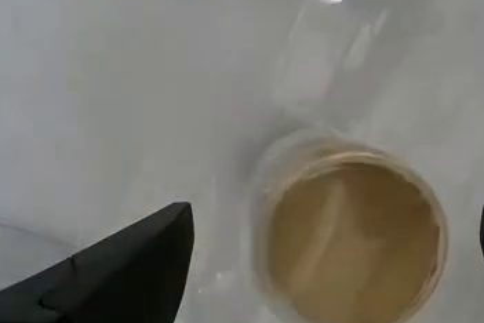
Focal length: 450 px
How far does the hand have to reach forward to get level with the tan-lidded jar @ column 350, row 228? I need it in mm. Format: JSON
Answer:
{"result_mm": 17}
